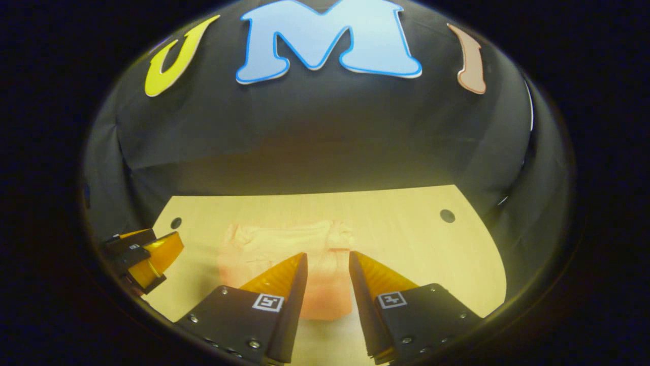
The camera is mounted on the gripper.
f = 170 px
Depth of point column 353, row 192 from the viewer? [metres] Depth: 0.560 metres.
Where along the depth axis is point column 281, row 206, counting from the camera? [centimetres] Roughly 51.1 centimetres.
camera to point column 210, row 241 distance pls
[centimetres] Looks like 37.6 centimetres.
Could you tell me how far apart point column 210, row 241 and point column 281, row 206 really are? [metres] approx 0.270 metres
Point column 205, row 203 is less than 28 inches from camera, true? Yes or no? Yes.
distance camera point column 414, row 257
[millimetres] It's roughly 334 millimetres from the lens.
